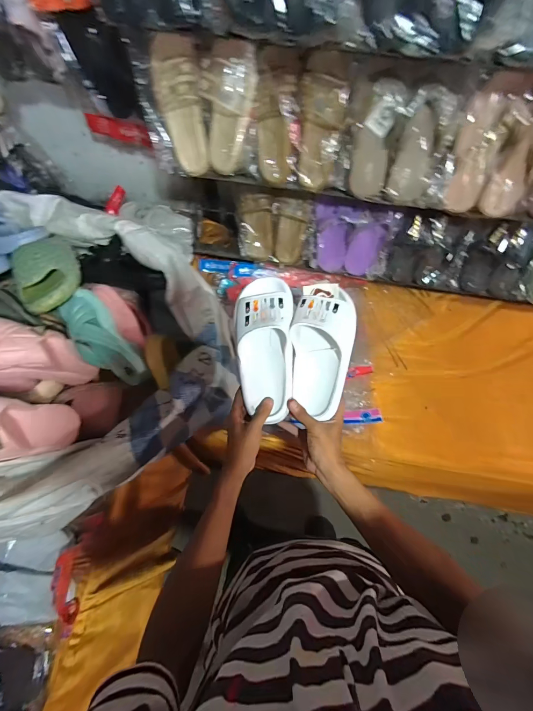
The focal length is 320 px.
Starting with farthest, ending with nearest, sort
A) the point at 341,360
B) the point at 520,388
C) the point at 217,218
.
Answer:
the point at 217,218 → the point at 520,388 → the point at 341,360

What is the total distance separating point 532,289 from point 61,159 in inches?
61.32

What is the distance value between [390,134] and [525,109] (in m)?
0.217

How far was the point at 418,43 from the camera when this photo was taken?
0.449m

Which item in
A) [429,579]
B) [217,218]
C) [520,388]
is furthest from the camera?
[217,218]

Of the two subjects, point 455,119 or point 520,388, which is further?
point 520,388

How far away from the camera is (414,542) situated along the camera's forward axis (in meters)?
0.408

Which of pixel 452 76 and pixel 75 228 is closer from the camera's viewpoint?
pixel 452 76

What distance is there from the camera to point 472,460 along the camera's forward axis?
2.798 feet

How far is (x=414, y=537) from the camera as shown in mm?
411

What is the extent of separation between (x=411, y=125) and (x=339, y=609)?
759 millimetres

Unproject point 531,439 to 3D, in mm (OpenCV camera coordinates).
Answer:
(712, 224, 855)

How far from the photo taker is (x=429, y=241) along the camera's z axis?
0.810 metres

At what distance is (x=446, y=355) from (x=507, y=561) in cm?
103.0

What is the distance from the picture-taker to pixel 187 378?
575mm

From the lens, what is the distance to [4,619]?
2.134 feet

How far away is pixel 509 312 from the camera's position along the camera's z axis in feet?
3.191

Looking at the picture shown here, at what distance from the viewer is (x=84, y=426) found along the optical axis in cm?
61.7

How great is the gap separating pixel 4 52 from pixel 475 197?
3.419 ft

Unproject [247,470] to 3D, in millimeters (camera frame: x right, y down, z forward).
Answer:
(-29, 173, 481)

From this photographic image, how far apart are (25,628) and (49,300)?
67.2cm

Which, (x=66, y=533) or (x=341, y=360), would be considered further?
(x=66, y=533)

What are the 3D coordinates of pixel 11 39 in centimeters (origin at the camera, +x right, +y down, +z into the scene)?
(-53.8, -66.5, 67.0)
